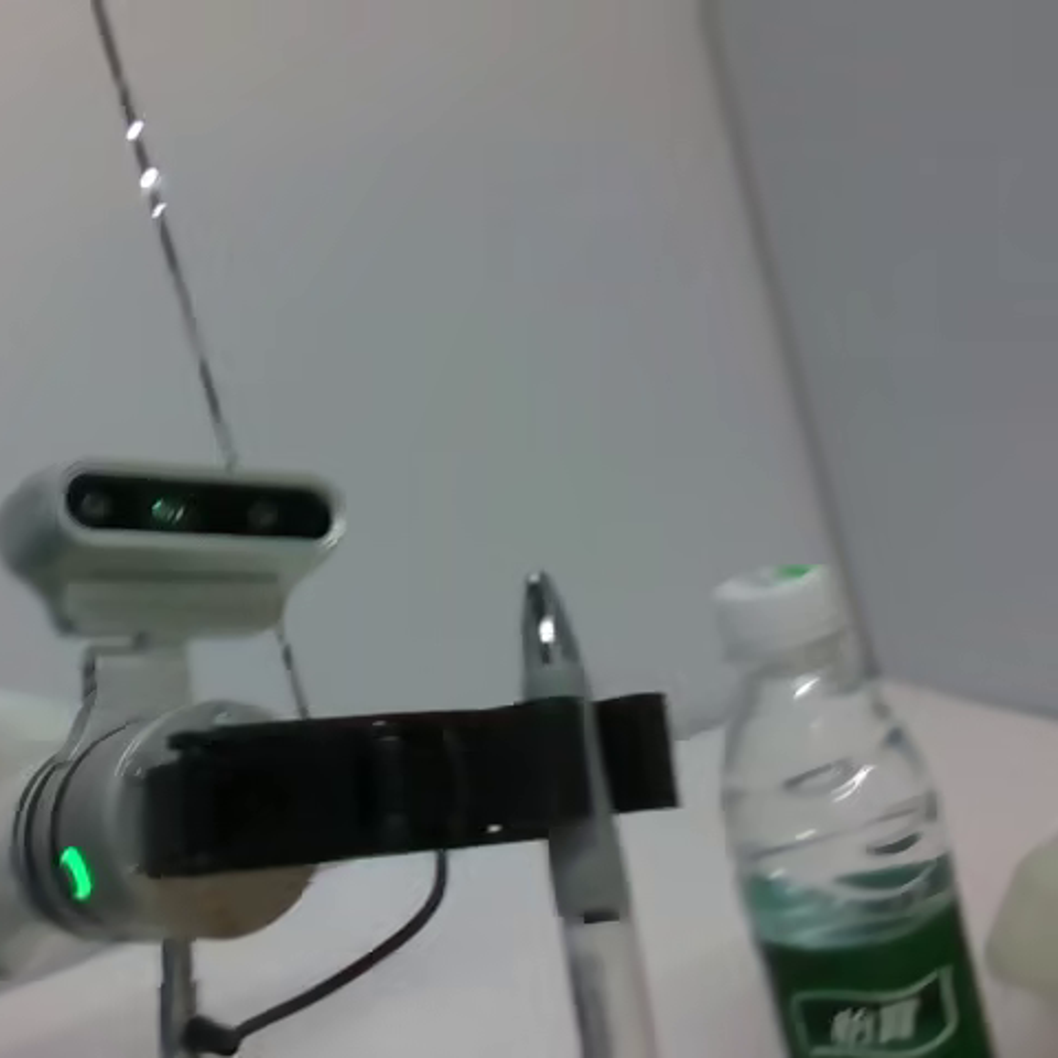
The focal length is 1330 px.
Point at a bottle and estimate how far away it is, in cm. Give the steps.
Location: (845, 871)
Opposite edges: (732, 844), (936, 800)
Apparent span = sqrt((936 - 732)^2 + (844 - 800)^2) = 209 px
Real span: about 5.7 cm
Depth = focal length * real span / apparent span = 1330 * 5.7 / 209 = 36.3 cm
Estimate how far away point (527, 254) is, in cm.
82.7
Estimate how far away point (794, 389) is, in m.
0.85
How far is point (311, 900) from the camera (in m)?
0.74
